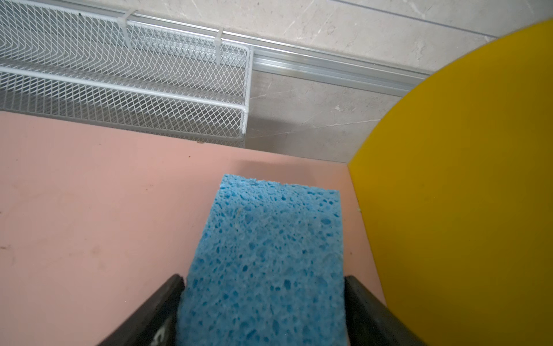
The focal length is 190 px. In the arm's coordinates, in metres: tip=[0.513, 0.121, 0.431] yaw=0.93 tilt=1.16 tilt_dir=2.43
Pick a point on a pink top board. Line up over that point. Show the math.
Pink top board: pixel (106, 195)
Where the gripper would land: (256, 290)
Offset right in the image ~ -0.095 m
Offset up in the image ~ 0.046 m
Image right, in the arm's axes = (cos(yaw), sin(yaw)) = (cos(0.93), sin(0.93)) = (0.598, 0.802)
Image up, in the arm's axes = (-sin(yaw), cos(yaw)) = (-0.802, 0.598)
Move = offset right * image right + offset up * image up = -0.095 * (0.598, 0.802) + 0.046 * (-0.802, 0.598) = (-0.094, -0.049) m
New position = tip + move = (0.513, 0.121) + (-0.094, -0.049) = (0.419, 0.072) m
Length of the move = sqrt((-0.094)**2 + (-0.049)**2) = 0.106 m
Already lined up (within 0.02 m)? 0.106 >= 0.02, so no
